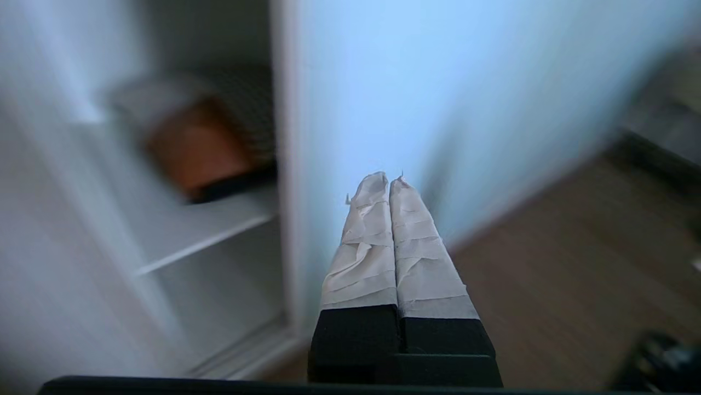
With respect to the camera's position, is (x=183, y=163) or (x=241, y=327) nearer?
(x=183, y=163)

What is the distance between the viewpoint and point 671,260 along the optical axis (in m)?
1.517

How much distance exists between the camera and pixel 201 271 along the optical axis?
117.0 centimetres

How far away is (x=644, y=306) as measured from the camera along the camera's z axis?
1.363m

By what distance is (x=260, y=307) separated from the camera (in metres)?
1.112

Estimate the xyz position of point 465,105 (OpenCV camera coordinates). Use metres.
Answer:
(0.248, -0.213, 0.795)

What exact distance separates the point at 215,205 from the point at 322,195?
0.243 metres

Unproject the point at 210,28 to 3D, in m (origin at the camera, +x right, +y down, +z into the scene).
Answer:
(-0.363, -0.434, 0.892)

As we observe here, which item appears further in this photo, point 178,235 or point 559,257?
point 559,257

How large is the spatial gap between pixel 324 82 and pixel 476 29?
33.0cm

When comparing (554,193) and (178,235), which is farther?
(554,193)

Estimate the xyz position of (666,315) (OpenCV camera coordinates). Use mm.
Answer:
(1186, 439, 1345)

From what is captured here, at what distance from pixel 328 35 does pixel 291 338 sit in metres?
0.869

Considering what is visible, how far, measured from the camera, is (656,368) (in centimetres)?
57.0

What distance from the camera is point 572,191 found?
5.810 feet

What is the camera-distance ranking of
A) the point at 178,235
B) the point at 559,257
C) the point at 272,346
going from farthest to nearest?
the point at 559,257 → the point at 272,346 → the point at 178,235

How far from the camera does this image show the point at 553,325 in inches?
50.59

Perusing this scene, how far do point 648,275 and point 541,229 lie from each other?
1.431ft

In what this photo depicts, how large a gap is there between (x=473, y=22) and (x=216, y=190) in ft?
1.906

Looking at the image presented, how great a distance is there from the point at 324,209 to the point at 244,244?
2.100 feet

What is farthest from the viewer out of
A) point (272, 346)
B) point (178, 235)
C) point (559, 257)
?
point (559, 257)

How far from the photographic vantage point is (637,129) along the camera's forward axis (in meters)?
1.932

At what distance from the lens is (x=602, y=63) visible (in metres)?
1.161
